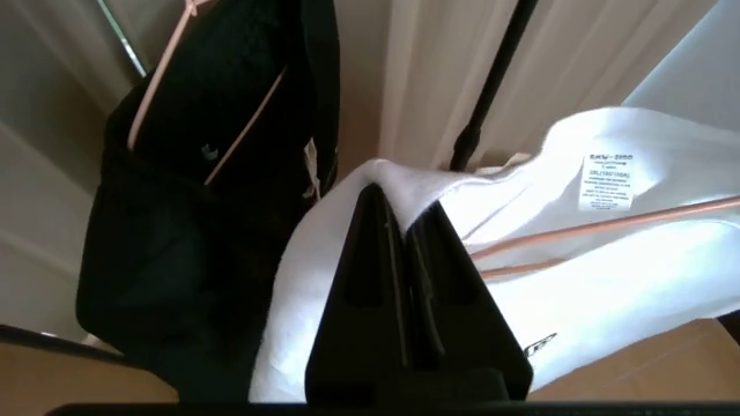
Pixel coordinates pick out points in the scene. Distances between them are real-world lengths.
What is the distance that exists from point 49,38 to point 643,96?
1.60 m

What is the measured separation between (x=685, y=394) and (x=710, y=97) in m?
0.92

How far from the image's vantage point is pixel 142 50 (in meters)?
0.52

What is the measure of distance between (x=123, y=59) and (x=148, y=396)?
1.02 m

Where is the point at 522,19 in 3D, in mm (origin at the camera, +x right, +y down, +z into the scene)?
(167, -204, 401)

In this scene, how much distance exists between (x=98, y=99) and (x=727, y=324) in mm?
1816

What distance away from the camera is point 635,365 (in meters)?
1.19

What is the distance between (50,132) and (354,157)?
58.5cm

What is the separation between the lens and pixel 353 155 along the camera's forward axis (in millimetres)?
927

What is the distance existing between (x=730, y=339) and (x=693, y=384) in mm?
219

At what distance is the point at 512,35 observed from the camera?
1.375 feet

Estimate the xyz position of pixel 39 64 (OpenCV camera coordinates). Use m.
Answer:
(-0.430, -0.189, 0.488)

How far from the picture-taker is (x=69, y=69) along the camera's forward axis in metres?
0.51

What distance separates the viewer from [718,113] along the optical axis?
1.14 m

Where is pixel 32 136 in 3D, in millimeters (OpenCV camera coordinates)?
(-510, -108, 566)

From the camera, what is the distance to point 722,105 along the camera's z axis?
1.13 metres

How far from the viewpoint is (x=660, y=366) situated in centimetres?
117.9

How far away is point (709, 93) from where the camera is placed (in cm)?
113.4
